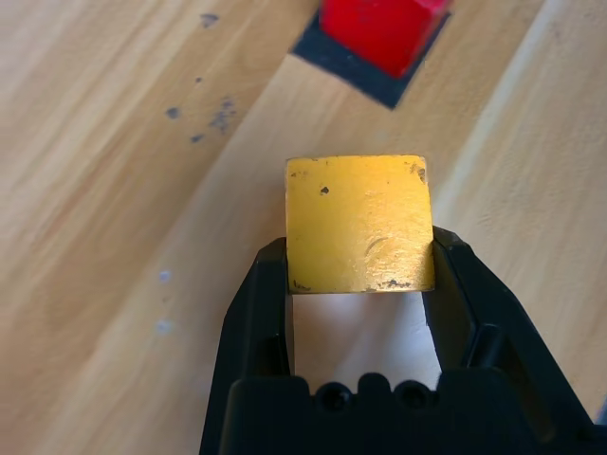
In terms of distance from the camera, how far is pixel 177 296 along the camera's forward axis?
136mm

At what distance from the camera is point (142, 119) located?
0.474 feet

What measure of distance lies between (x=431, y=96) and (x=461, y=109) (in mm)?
13

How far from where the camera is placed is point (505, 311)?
0.078m

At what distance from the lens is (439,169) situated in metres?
0.147

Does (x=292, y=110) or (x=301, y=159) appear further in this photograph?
(x=292, y=110)

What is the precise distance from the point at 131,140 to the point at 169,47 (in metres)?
0.041

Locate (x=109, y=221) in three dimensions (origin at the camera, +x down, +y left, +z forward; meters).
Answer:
(-0.003, 0.072, 0.138)

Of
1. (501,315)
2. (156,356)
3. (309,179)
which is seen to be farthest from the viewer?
(156,356)

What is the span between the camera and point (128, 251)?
137 millimetres

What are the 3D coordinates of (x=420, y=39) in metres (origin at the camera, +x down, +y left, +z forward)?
(-0.064, -0.039, 0.126)

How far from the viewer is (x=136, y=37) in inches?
5.87

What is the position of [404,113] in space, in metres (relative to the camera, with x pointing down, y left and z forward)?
(-0.046, -0.040, 0.150)

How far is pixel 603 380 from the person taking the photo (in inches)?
5.38

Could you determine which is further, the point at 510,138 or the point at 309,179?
the point at 510,138

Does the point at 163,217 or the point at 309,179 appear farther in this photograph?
the point at 163,217

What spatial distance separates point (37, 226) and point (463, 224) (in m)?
0.160

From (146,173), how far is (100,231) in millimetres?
27

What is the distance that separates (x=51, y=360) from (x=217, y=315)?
0.060 m

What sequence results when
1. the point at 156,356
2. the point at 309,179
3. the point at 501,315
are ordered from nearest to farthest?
the point at 501,315 < the point at 309,179 < the point at 156,356

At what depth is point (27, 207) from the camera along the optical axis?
0.138 m

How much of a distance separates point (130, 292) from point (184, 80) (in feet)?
0.278

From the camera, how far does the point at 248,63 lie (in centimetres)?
15.0
